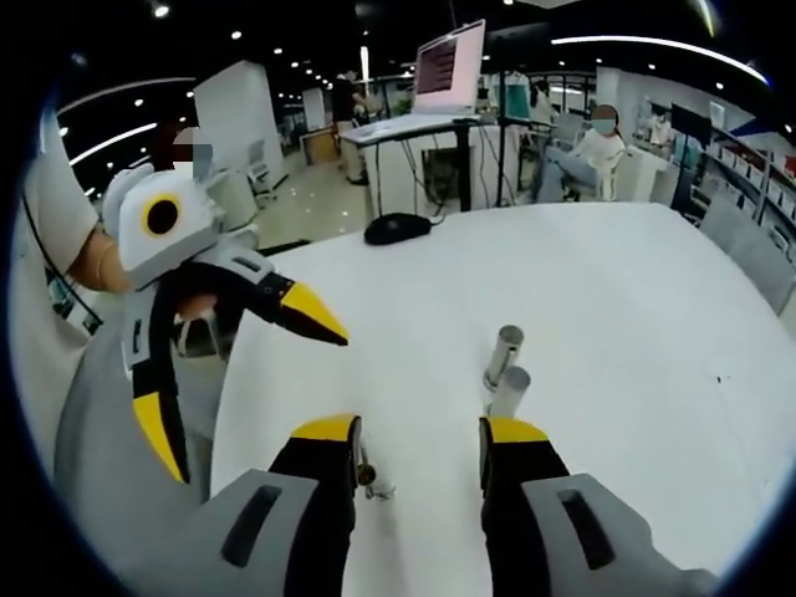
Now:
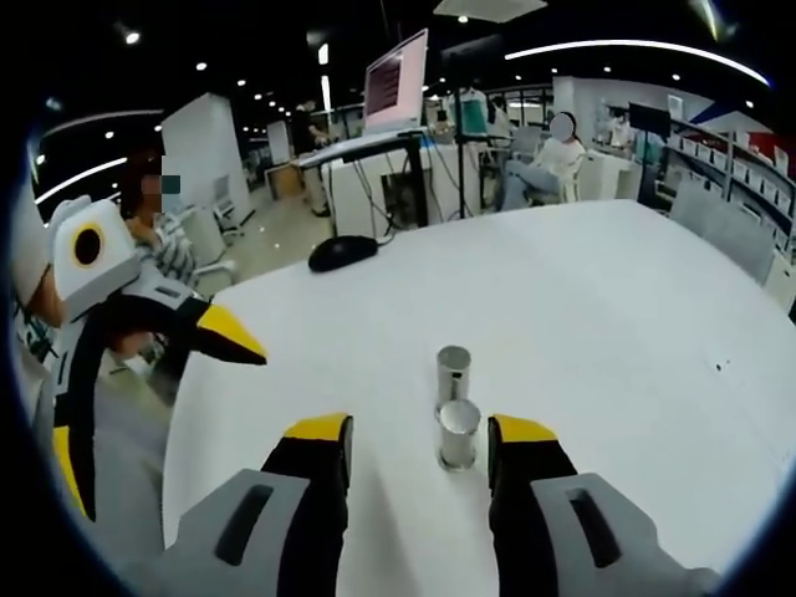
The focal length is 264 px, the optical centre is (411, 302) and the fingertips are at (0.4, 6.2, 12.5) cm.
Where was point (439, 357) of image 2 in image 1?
[500, 334]
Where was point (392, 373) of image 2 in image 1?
[447, 346]
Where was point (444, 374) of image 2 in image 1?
[502, 348]
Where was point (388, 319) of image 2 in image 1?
[442, 296]
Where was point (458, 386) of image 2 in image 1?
[510, 358]
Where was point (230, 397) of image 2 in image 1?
[287, 360]
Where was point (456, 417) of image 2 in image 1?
[512, 382]
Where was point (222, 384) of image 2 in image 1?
[273, 347]
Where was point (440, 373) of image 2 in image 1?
[498, 347]
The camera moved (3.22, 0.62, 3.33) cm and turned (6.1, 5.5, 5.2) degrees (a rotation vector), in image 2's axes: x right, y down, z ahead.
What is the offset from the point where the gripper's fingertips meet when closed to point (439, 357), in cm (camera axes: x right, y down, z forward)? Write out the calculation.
Match in image 1: (500, 334)
Lens distortion: too large to triangulate
Depth ≈ 14.7 cm
Right of the camera = (x - centre x) × depth / focal length = (439 - 411) × 14.7 / 264 = 1.6 cm
Down from the camera = (y - centre y) × depth / focal length = (357 - 302) × 14.7 / 264 = 3.1 cm
From the fingertips = (right, down, depth) - fingertips = (1.6, 3.1, 14.7) - (0.4, 6.2, 12.5) = (1.2, -3.1, 2.2) cm
Between the fingers? no
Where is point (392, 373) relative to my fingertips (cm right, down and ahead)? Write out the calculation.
Match in image 1: (447, 346)
Lens distortion: small
With the camera's turn undone = (447, 346) rotated by (-6.1, -5.5, -5.2) degrees = (427, 373)
Parallax in x = 427 - 392 = 35 px
Pixels from centre = 427 - 411 = 16 px
Depth = (focal length × move right - pixels from centre × move ahead) / parallax = (264 × 3.22 - 16 × 3.33) / 35 = (850.08 - 53.28) / 35 = 796.8 / 35 = 22.8 cm
Right of the camera ≈ -1.7 cm
Down from the camera ≈ 6.3 cm
From the fingertips = (right, down, depth) - fingertips = (-1.7, 6.3, 22.8) - (0.4, 6.2, 12.5) = (-2.1, 0.1, 10.3) cm
Between the fingers? no
